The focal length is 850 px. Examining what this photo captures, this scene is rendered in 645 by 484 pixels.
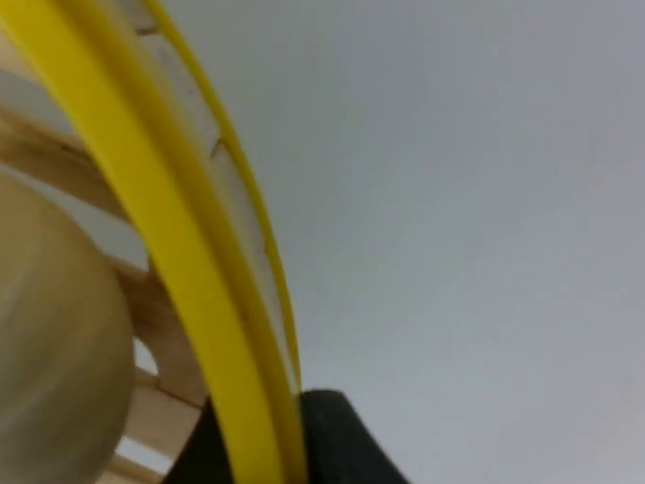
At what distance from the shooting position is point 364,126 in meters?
0.257

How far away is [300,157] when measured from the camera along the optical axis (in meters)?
0.258

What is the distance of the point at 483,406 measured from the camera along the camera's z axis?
289 mm

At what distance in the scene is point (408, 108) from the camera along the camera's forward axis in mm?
256

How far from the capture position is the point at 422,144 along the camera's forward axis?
0.260m

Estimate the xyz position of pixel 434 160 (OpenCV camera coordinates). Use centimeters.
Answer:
(3.3, -2.5, 26.2)

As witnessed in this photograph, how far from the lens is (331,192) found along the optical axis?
262mm

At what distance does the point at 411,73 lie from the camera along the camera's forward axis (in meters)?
0.253

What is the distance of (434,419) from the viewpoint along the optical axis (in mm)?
288

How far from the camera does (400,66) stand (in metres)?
0.252
